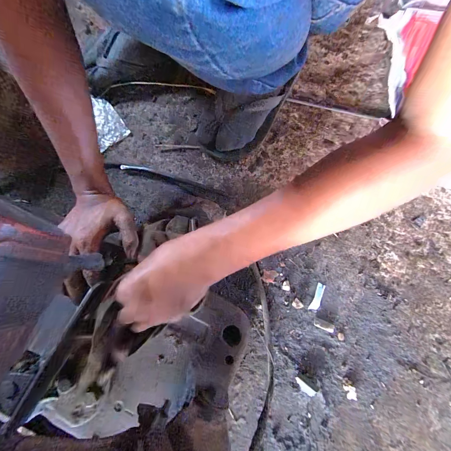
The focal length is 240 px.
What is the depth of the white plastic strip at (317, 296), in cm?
39.5
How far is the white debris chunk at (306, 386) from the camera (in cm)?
36.3
